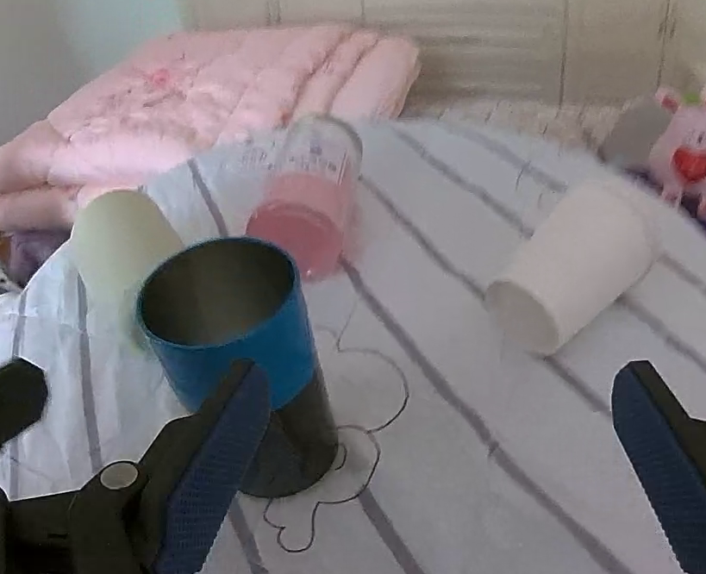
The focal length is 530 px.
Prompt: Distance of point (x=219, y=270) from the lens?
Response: Approximately 22.4 centimeters

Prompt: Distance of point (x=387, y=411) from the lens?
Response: Approximately 26.9 centimeters

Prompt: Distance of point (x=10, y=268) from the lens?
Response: Approximately 120.9 centimeters

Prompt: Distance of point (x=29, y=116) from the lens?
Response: Approximately 244.8 centimeters

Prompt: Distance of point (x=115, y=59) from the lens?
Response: Approximately 283.1 centimeters

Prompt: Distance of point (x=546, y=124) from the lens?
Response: Approximately 141.4 centimeters

